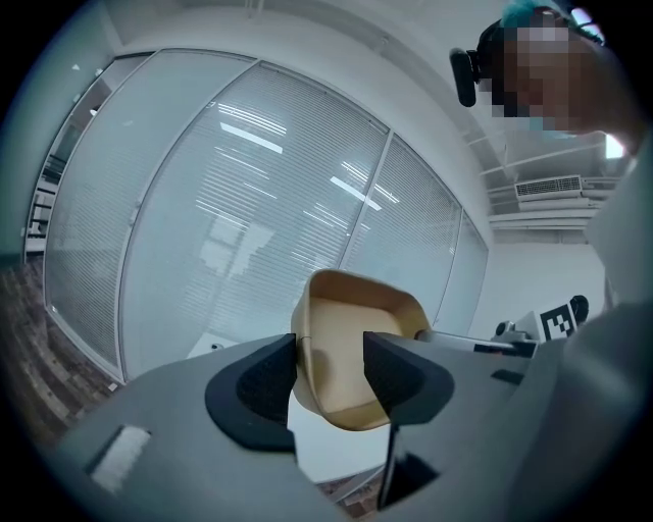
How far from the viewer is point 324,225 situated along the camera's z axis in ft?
2.604

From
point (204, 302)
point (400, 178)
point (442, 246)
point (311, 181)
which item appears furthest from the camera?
point (442, 246)

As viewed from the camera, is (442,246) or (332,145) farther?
(442,246)

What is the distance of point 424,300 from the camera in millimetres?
1103

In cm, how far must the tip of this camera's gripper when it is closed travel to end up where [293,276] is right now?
66.6

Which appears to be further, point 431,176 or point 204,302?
point 431,176

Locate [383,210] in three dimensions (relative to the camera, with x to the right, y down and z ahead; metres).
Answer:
(0.349, -0.313, 0.911)

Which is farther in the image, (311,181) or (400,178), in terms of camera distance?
(400,178)

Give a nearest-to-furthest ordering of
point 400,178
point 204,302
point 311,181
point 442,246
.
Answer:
point 204,302
point 311,181
point 400,178
point 442,246

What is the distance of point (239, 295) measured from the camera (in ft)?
2.161

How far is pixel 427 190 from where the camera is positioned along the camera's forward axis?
106.1cm

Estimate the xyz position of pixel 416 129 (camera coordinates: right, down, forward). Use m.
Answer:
(0.789, -1.157, 1.004)

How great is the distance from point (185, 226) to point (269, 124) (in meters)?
0.679

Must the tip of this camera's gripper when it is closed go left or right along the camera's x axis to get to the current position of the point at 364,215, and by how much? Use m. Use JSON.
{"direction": "right", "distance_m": 0.208}

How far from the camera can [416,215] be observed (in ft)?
3.359

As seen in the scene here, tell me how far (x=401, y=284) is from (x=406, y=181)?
29.30 inches

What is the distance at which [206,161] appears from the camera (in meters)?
0.554

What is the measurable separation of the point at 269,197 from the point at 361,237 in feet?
1.755

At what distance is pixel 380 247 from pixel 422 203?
22.39 inches

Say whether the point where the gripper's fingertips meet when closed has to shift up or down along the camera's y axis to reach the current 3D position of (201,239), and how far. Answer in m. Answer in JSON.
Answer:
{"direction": "up", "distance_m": 0.150}

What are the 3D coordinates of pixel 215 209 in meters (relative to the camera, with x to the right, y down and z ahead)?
(-0.514, -0.234, 0.599)

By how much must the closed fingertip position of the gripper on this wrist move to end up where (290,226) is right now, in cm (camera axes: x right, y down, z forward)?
(-19.0, -21.7, 62.2)

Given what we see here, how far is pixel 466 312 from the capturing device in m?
1.440

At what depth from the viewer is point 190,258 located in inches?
22.32

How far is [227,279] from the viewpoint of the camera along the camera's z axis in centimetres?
63.7

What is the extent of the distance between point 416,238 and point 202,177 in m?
1.349

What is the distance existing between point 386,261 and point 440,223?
2.314 feet
